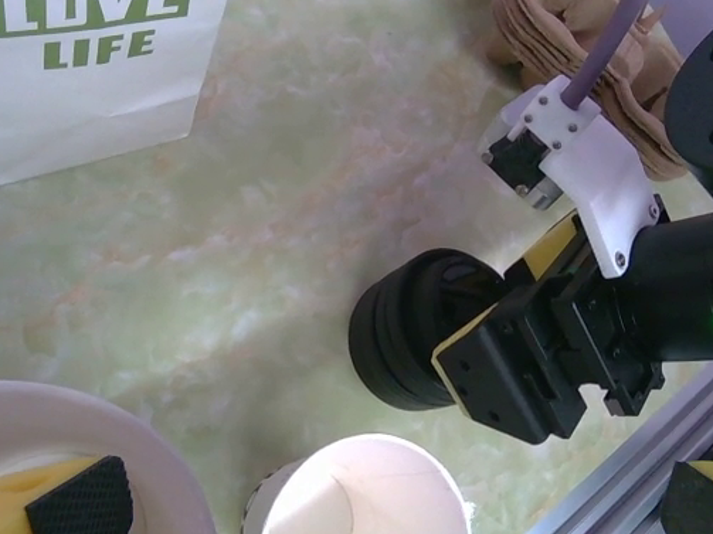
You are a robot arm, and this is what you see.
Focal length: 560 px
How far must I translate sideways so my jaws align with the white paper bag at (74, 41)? 0.131 meters to the left
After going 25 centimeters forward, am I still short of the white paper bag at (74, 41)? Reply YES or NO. NO
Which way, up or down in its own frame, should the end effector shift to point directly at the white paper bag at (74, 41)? up
